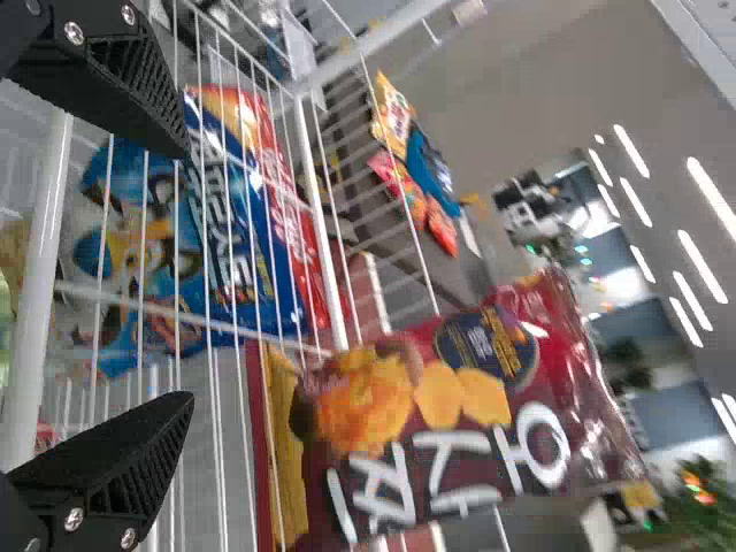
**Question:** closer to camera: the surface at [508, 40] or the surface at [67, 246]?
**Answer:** From the camera's viewpoint, the closer of the surface at [508, 40] and the surface at [67, 246] is the surface at [67, 246].

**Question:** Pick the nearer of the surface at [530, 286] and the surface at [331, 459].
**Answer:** In this photo, of the surface at [530, 286] and the surface at [331, 459], the one closer to the camera is the surface at [331, 459].

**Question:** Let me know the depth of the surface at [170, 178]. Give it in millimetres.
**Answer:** The surface at [170, 178] is at a depth of 428 mm.

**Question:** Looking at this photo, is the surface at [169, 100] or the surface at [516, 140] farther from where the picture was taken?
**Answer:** Between the surface at [516, 140] and the surface at [169, 100], the one that lies farther from the camera is the surface at [516, 140].

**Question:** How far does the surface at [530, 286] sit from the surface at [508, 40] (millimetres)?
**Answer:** distance from the surface at [508, 40] to the surface at [530, 286] is roughly 1682 mm

